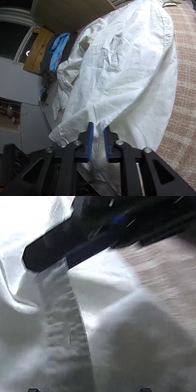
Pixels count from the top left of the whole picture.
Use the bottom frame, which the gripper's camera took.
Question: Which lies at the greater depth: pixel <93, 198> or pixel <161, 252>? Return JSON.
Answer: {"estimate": "pixel <161, 252>"}

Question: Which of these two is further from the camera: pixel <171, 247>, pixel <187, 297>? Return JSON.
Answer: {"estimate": "pixel <171, 247>"}

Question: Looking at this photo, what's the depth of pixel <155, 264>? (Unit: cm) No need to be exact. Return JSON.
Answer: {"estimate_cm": 23}

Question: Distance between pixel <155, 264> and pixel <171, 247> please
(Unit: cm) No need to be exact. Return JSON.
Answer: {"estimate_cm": 4}

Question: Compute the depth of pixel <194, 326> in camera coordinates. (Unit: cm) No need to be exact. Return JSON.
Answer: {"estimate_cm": 19}

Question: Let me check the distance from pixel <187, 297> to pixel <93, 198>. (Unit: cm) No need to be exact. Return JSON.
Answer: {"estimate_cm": 16}

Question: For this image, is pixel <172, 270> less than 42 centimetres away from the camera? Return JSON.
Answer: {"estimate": true}

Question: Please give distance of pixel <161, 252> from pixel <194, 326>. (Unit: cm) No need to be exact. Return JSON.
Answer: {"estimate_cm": 9}

